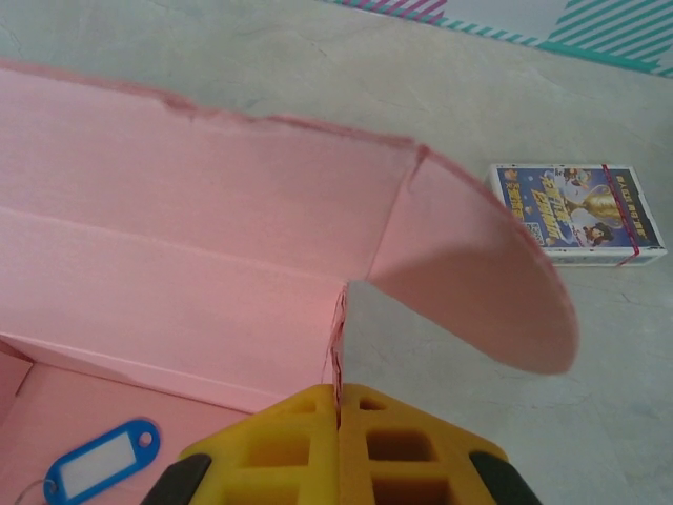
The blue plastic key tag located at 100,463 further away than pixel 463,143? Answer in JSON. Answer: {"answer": false}
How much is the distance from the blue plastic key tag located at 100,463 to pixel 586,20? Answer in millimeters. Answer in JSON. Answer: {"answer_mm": 426}
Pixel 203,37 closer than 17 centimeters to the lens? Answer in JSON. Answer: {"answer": false}
